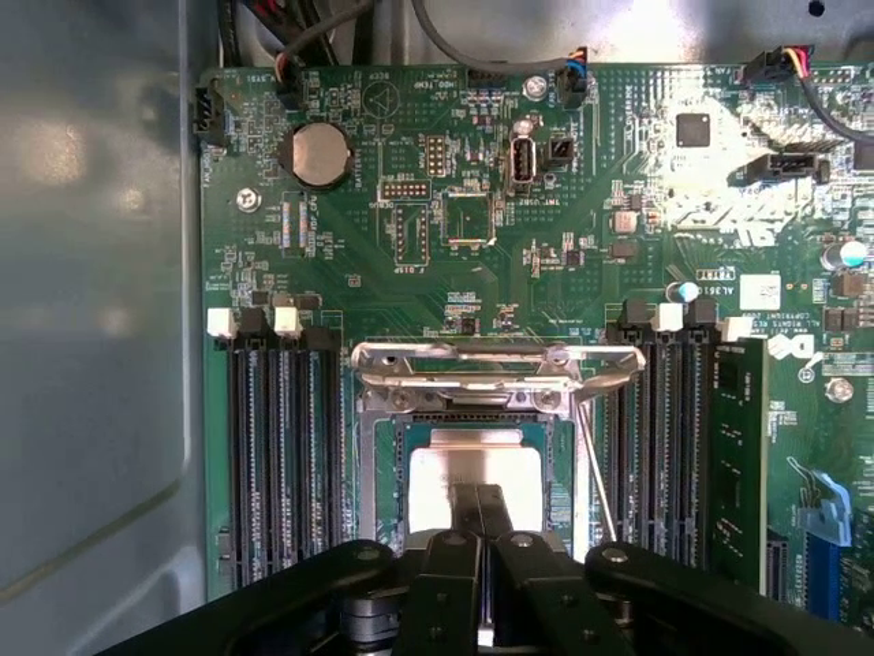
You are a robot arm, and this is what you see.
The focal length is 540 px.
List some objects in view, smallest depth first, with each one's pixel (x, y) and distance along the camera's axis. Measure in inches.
1. silver screw: [613, 555]; 4.0 in
2. black RAM slot: [703, 366]; 6.8 in
3. silver screw: [402, 401]; 6.8 in
4. black RAM slot: [675, 395]; 6.8 in
5. black RAM slot: [645, 384]; 6.8 in
6. black RAM slot: [660, 399]; 6.9 in
7. silver screw: [536, 88]; 6.9 in
8. black square chip: [693, 130]; 6.9 in
9. silver screw: [839, 390]; 6.9 in
10. black RAM slot: [615, 484]; 6.9 in
11. black RAM slot: [258, 438]; 7.0 in
12. black RAM slot: [329, 361]; 7.0 in
13. black RAM slot: [239, 459]; 7.0 in
14. green circuit motherboard: [411, 202]; 7.0 in
15. silver screw: [247, 200]; 7.0 in
16. black RAM slot: [301, 450]; 7.0 in

